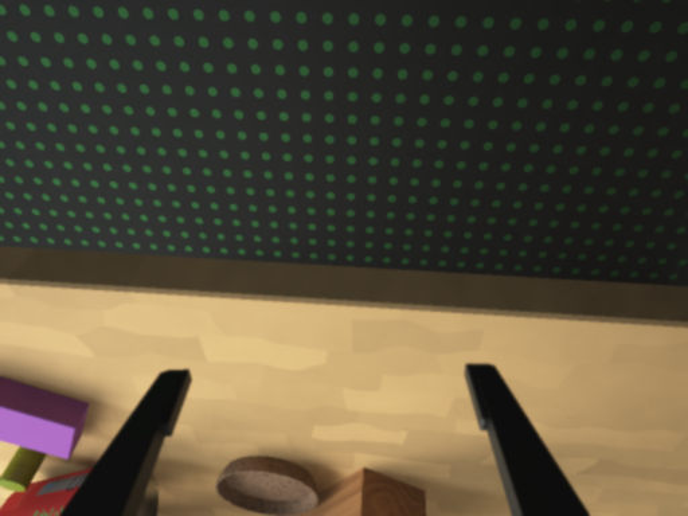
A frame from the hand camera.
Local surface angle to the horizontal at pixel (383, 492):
90 degrees
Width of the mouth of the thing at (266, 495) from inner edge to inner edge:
0.08 m
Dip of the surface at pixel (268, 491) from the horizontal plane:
0 degrees
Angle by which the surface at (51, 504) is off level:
80 degrees
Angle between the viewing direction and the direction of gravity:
41 degrees
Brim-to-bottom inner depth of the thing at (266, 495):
0.01 m
